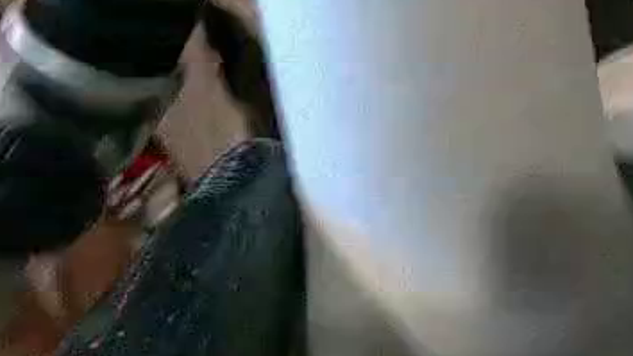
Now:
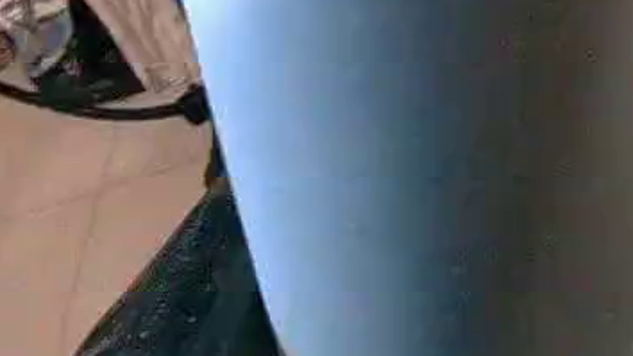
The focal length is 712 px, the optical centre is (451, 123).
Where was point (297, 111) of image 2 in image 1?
out of view
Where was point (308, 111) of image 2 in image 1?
out of view
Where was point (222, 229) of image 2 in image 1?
on the gripper
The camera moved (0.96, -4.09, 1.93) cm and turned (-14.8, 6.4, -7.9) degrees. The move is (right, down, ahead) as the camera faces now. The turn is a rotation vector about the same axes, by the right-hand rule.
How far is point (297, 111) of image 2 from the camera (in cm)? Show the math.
Same point in image 1: out of view, so can't triangulate
Depth by eye ~ 5.0 cm
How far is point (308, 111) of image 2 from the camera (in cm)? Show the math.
Same point in image 1: out of view, so can't triangulate
Depth by eye ~ 4.9 cm
